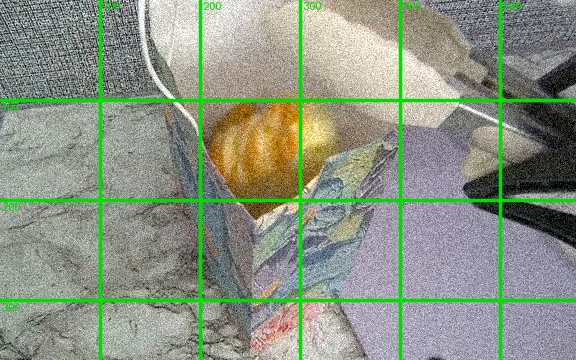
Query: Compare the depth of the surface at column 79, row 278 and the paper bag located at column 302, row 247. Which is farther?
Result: I think the surface at column 79, row 278.
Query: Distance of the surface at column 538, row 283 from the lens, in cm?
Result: 48.7cm, roughly.
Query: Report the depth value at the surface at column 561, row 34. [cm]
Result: 78.2cm, roughly.
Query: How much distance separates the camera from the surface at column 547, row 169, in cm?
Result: 18.1cm, roughly.
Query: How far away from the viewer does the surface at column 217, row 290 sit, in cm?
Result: Maybe 43.7cm.
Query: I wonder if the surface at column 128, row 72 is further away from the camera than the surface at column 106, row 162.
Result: yes
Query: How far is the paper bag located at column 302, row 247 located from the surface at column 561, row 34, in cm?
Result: I get 74.5cm.
